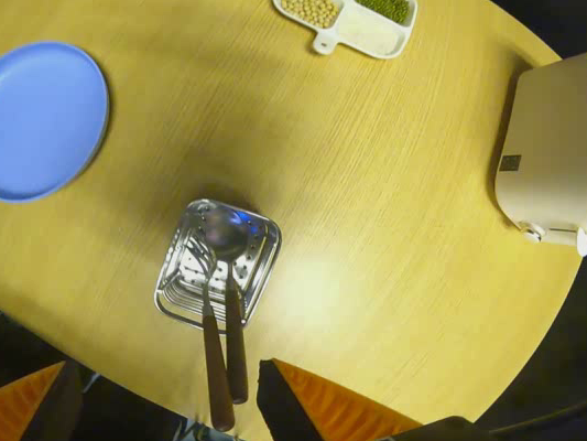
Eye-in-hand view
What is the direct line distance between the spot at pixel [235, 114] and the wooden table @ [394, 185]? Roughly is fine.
182 millimeters
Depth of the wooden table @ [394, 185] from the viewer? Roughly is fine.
368 millimeters
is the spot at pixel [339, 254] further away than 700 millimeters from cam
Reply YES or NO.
NO
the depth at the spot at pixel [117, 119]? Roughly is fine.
326 millimeters
